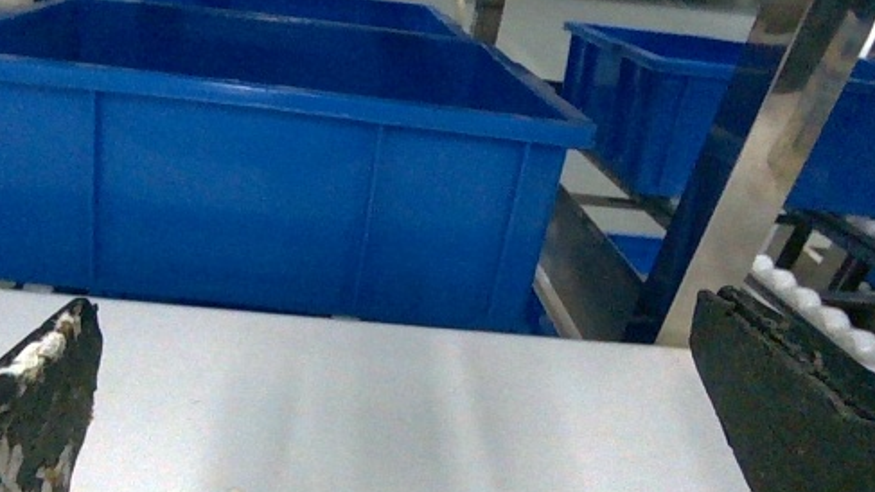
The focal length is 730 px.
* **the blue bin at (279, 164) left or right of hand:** Left
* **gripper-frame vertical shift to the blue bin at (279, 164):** Down: 0.179 m
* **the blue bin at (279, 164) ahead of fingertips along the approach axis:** 0.337 m
